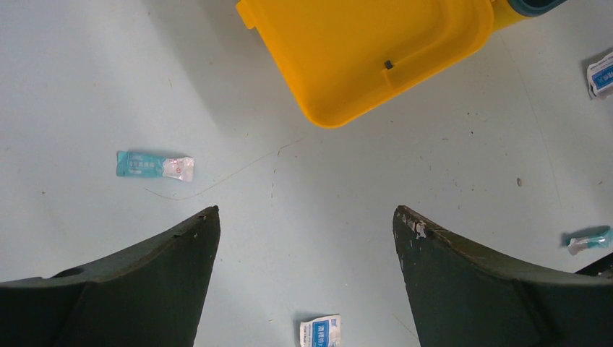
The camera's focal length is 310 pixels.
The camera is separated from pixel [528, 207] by 15.3 inches.
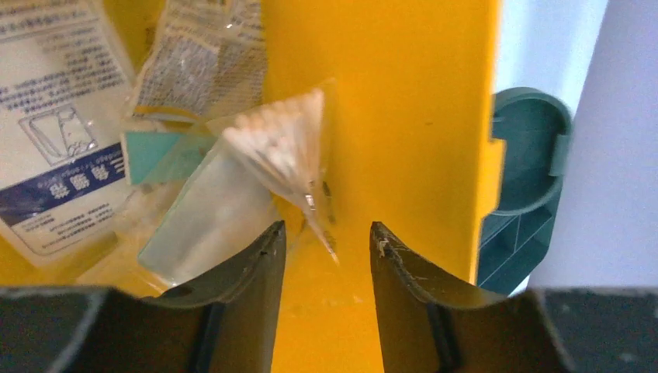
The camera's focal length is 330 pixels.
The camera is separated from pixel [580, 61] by 16.6 inches.
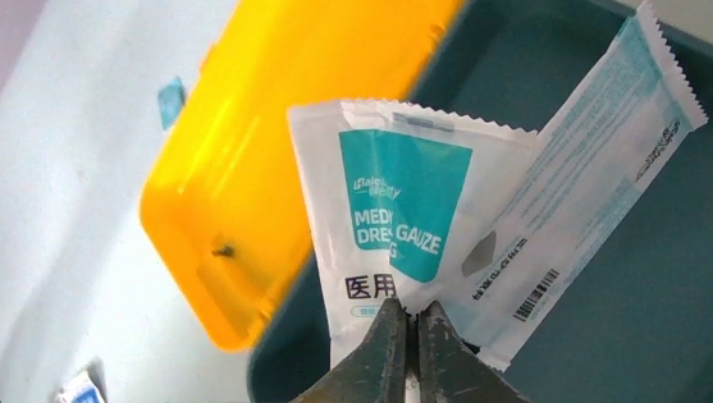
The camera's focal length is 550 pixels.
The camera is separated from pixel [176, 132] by 14.3 inches.
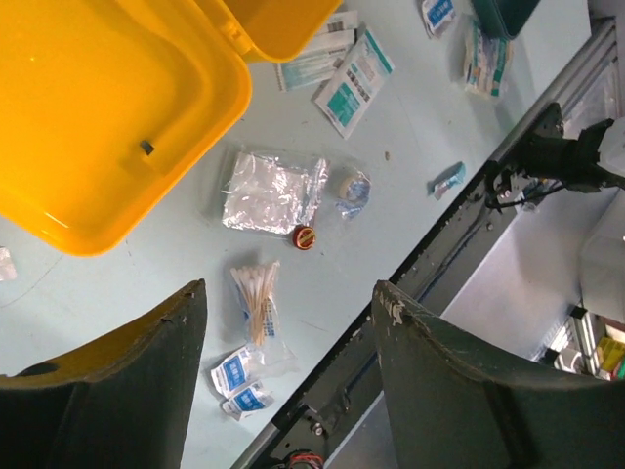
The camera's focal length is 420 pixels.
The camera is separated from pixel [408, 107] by 20.0 inches.
